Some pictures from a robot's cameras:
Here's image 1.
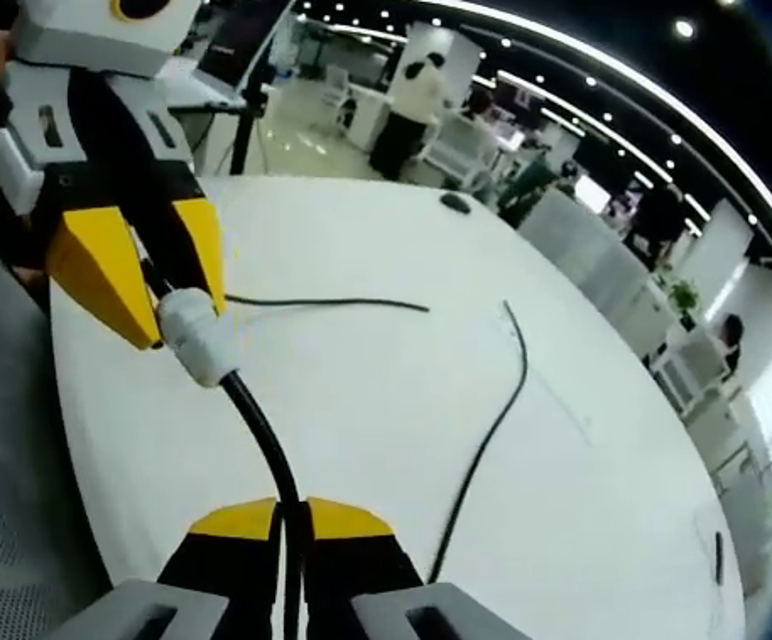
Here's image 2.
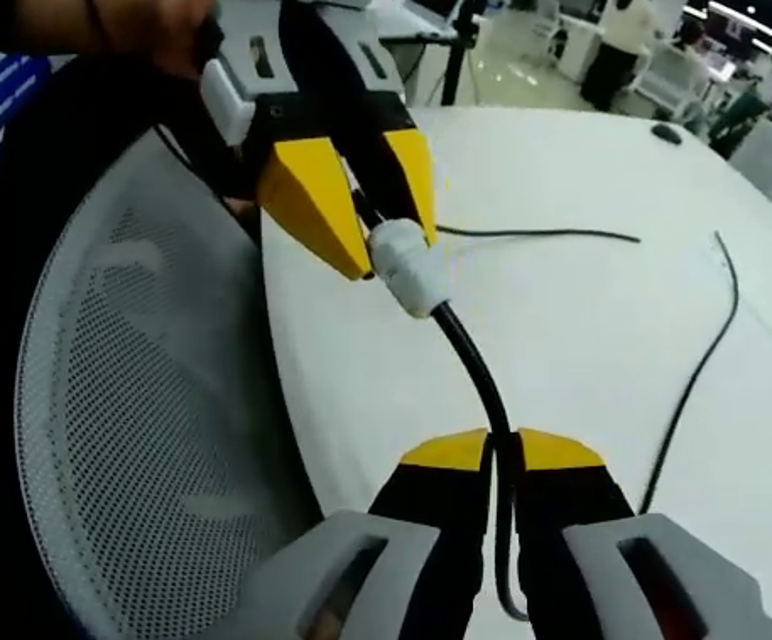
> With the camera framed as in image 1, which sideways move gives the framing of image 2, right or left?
left
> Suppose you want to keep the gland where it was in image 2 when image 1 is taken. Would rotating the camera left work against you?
no
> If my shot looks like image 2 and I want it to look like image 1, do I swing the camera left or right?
right
